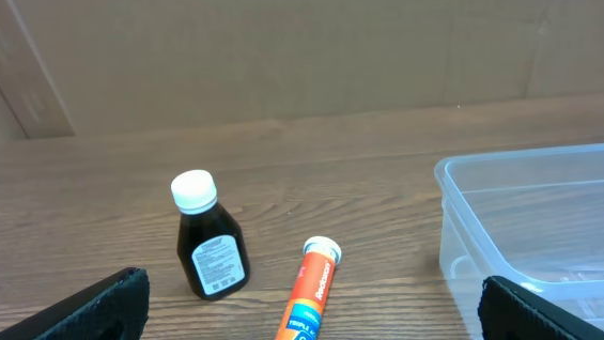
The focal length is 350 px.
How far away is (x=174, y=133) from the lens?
609 mm

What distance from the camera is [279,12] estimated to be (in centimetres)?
52.2

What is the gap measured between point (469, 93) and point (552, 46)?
14.2 cm

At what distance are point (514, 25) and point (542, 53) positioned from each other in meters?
0.075

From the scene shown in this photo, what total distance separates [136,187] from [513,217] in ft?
1.442

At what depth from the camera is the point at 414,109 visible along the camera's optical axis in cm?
59.5

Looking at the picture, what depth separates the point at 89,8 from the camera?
52.1 centimetres

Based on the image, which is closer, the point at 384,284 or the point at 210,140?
the point at 384,284

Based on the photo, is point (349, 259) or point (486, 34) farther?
point (486, 34)

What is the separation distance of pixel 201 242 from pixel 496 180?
0.232 m

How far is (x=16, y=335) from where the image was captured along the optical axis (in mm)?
61

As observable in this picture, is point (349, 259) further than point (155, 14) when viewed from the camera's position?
No

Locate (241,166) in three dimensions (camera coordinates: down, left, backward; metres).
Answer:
(-0.005, 0.085, -0.488)

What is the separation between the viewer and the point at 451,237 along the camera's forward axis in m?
0.256

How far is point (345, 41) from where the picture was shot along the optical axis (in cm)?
54.4

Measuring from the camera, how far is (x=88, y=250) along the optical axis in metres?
0.371

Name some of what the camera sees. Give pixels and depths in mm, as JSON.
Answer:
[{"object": "brown cardboard wall", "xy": [292, 36], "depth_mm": 542}, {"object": "white cap", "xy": [195, 191], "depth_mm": 255}, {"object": "orange tube", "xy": [309, 313], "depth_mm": 247}]

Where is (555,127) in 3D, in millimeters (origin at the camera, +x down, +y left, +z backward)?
(-62, -374, -494)
